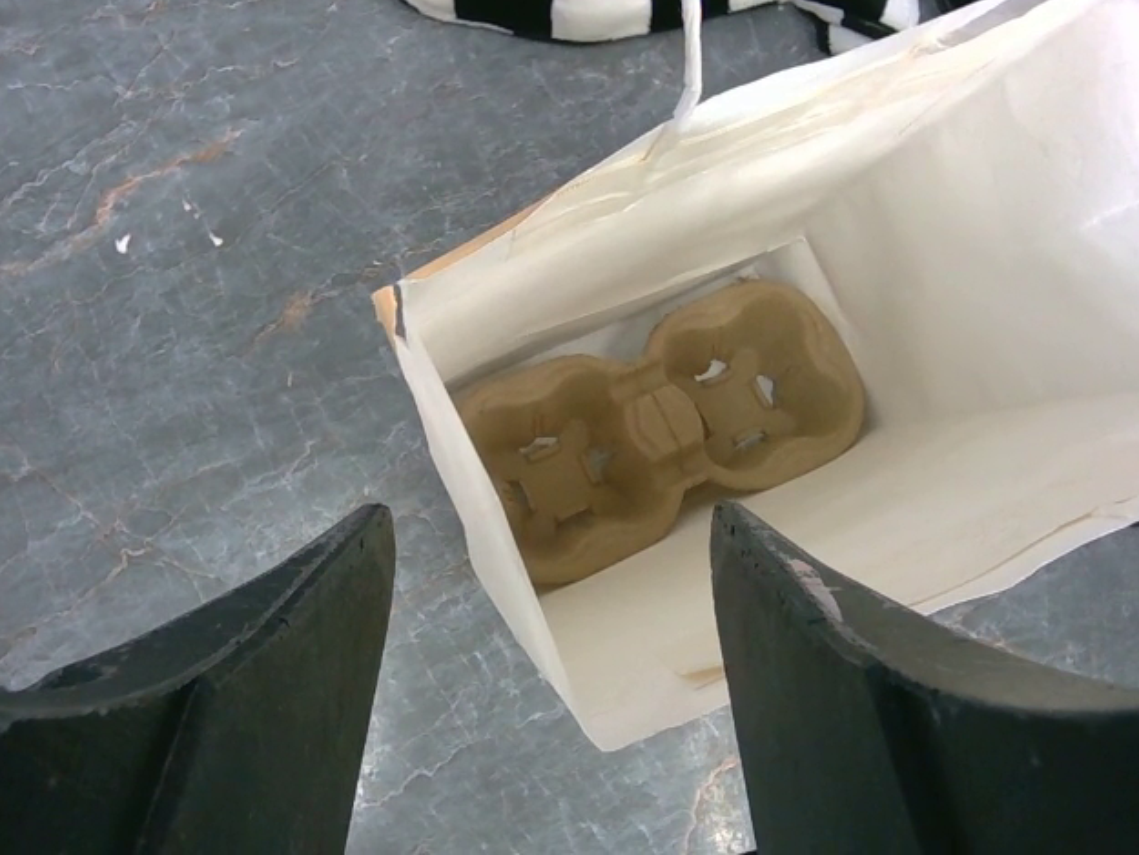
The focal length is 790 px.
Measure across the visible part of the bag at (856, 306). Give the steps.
True size ≈ 13.1 cm
Opposite edges: (762, 81), (976, 594)
Size in the image = √((976 - 762)² + (594 - 81)²) = 556 px
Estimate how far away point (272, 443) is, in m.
0.415
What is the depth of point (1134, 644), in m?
0.474
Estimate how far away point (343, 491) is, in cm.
41.8
